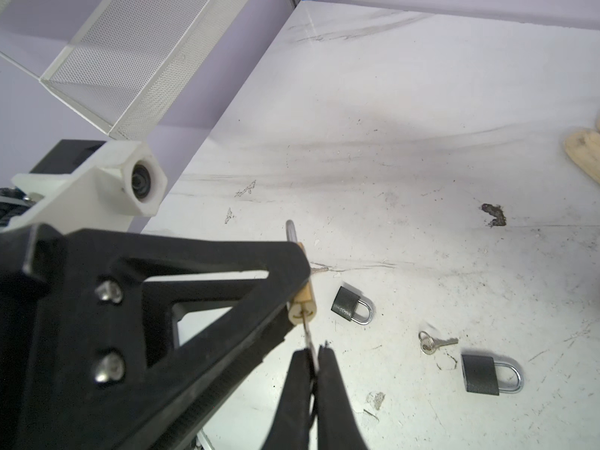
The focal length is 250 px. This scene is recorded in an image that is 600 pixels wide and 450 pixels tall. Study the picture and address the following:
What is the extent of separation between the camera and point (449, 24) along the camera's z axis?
396 mm

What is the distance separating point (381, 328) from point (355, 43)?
465 mm

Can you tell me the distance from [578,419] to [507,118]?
31.3 cm

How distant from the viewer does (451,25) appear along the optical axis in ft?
1.290

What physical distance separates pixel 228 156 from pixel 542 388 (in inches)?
21.11

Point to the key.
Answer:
(308,336)

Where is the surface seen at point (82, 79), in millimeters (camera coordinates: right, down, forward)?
(-323, -203, 384)

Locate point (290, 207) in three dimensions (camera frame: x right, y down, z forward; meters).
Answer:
(-0.015, -0.028, 0.412)

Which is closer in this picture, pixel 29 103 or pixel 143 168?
pixel 143 168

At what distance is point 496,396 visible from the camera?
24.9 cm

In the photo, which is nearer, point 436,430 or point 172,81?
point 436,430

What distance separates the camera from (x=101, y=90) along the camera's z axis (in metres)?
0.402

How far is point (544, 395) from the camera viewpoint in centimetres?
23.6

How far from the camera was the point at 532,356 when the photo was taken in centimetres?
24.7

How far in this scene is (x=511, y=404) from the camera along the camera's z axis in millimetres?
243

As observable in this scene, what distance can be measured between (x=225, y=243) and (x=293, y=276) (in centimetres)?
2.7

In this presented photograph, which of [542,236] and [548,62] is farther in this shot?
[548,62]

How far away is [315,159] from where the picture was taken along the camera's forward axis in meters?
0.421
